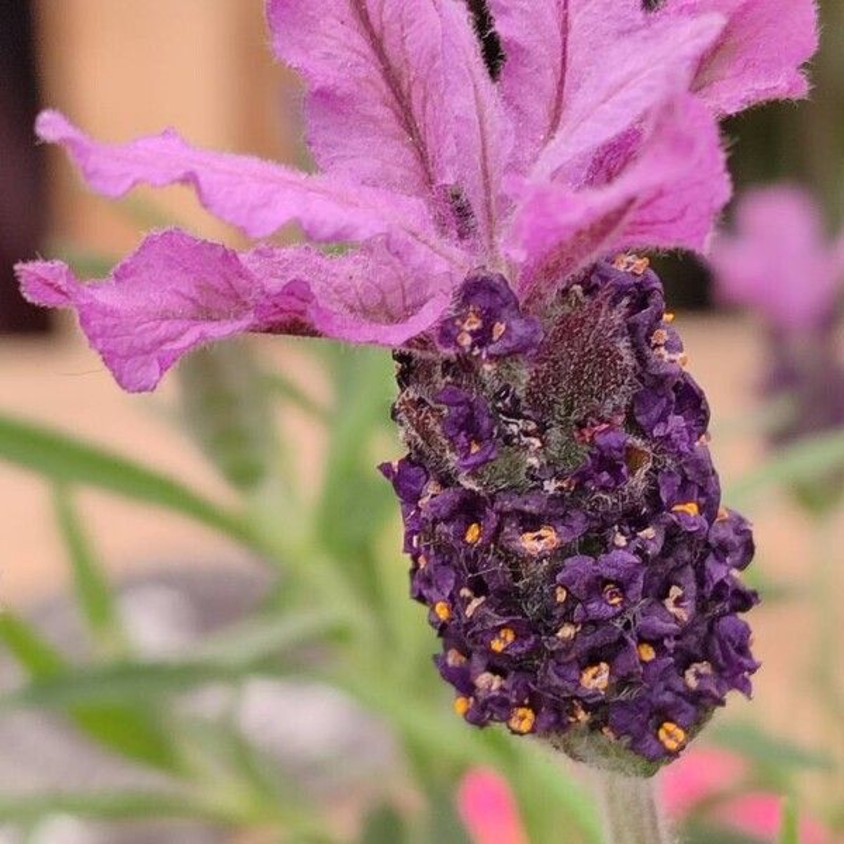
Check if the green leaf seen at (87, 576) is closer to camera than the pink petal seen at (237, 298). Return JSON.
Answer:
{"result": false}
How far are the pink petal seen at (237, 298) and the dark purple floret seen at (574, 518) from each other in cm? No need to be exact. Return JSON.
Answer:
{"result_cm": 2}
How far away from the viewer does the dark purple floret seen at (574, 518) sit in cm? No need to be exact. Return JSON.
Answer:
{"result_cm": 9}
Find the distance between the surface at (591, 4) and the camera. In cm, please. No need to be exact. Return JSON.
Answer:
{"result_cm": 9}
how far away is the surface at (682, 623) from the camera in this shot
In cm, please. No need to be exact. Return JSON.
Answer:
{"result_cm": 9}
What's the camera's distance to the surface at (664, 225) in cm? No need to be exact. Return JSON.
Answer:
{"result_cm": 9}
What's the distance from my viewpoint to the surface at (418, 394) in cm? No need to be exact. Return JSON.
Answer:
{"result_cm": 9}
